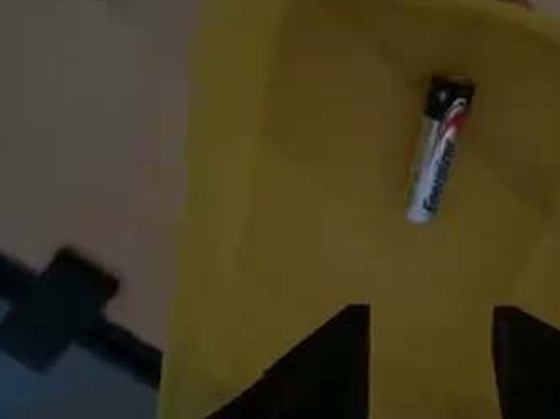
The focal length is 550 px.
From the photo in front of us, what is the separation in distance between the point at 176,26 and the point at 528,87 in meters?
0.116

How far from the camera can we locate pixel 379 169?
0.193m

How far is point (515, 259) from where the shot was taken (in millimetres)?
200

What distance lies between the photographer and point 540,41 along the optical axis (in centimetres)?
16.5

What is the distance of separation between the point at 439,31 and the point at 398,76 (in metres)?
0.019

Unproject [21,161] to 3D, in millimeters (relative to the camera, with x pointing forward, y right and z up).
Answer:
(214, -90, 17)

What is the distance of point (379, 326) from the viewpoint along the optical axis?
0.223m

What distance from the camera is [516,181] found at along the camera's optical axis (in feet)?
0.613

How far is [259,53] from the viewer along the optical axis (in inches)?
7.19

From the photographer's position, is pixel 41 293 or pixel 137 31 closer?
pixel 137 31

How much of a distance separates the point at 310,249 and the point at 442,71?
82 mm

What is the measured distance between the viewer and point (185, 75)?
19.0 centimetres

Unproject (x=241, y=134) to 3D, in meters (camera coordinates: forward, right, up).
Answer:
(0.196, -0.012, 0.026)

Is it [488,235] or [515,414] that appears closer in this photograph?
[515,414]

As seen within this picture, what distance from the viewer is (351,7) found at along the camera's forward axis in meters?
0.171

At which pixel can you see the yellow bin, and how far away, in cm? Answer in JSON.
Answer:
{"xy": [342, 242], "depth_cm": 20.8}

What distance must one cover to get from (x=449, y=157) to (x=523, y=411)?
0.114 meters

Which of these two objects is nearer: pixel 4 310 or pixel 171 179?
pixel 171 179
